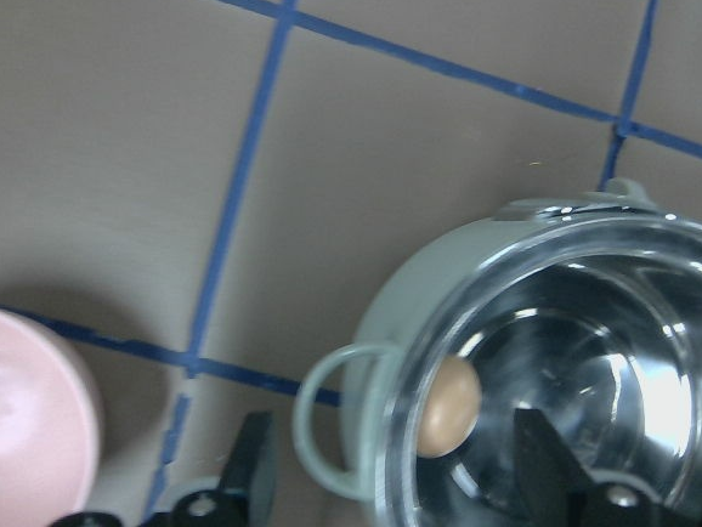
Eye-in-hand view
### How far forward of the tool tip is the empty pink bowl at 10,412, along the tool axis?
19.2 cm from the fingertips.

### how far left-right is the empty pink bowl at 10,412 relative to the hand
Just about 22.9 cm left.

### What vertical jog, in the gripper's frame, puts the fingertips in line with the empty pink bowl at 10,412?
It's 7.5 cm down in the gripper's frame.

